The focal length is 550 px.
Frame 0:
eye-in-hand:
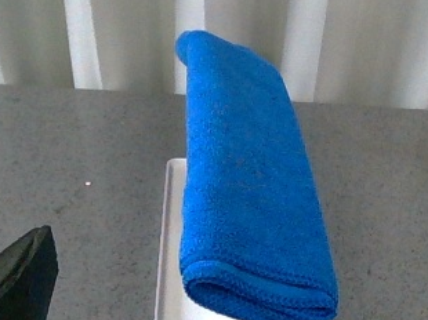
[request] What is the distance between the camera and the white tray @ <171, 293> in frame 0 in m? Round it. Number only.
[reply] 0.45
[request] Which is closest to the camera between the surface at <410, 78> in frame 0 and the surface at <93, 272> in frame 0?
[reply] surface at <93, 272> in frame 0
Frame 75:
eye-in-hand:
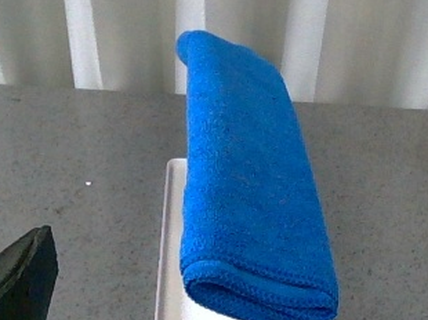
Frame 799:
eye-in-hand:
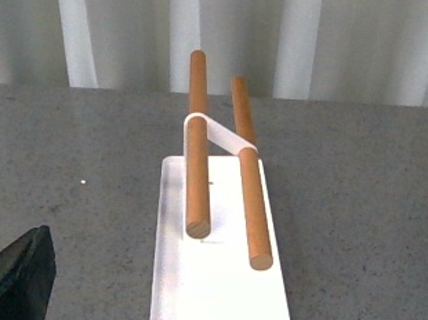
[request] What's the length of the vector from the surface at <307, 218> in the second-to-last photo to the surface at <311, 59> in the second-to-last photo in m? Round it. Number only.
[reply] 0.40
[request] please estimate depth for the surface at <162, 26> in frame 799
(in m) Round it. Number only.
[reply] 0.74
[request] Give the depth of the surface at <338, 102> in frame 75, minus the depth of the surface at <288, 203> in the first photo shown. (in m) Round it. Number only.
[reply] 0.40
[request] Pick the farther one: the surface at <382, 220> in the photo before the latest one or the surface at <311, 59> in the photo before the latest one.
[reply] surface at <311, 59> in the photo before the latest one
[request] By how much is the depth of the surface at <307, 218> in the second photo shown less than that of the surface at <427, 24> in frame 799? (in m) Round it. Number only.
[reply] 0.32
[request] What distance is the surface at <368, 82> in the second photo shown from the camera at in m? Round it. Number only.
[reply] 0.76
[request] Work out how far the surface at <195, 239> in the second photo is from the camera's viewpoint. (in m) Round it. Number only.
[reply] 0.32
